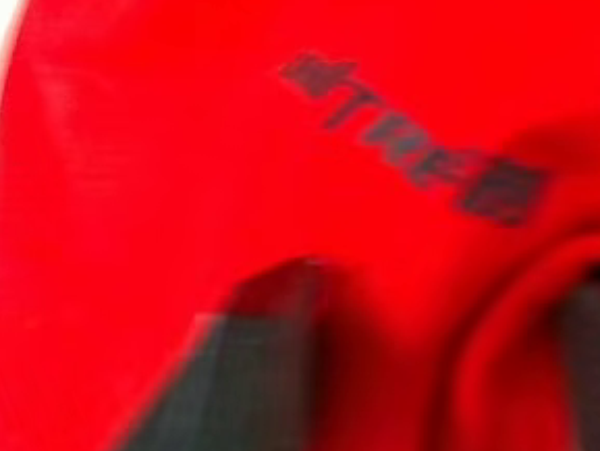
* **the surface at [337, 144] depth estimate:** 10.7 centimeters
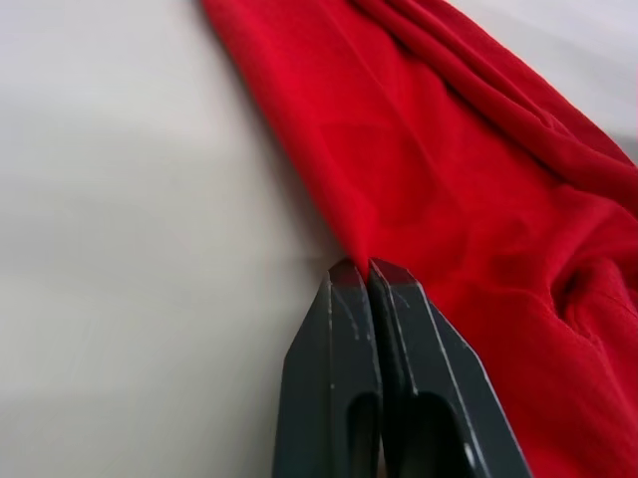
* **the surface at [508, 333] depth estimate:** 9.4 centimeters
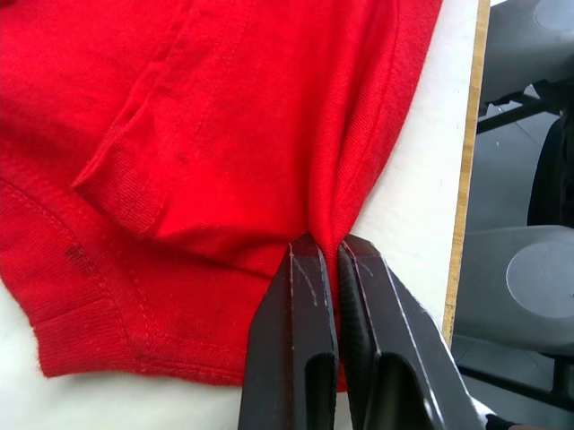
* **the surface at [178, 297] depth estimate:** 9.2 centimeters
